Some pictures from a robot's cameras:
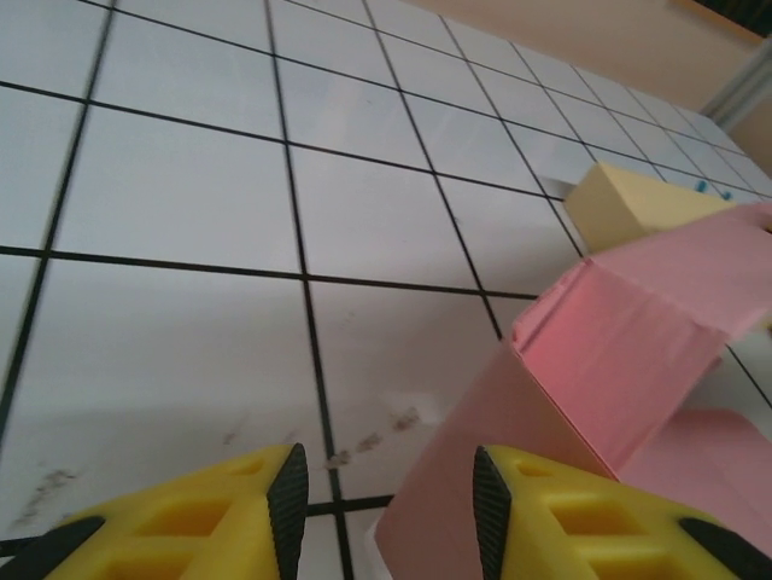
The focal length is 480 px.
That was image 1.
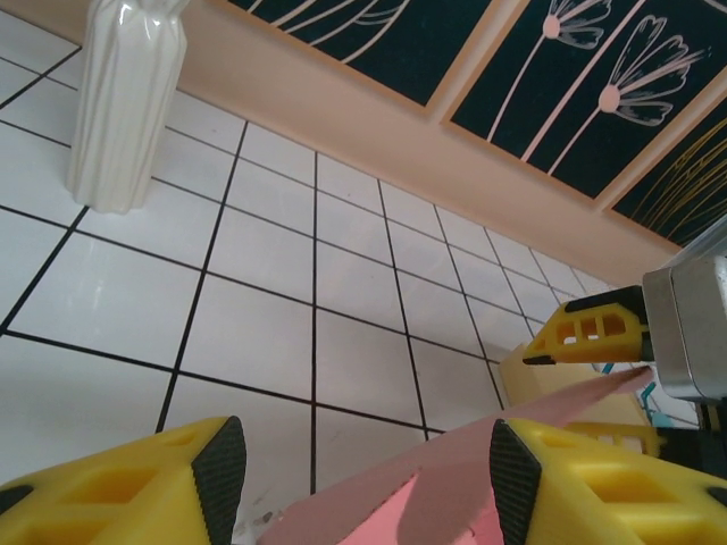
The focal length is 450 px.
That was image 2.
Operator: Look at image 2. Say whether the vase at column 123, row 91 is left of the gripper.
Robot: Yes
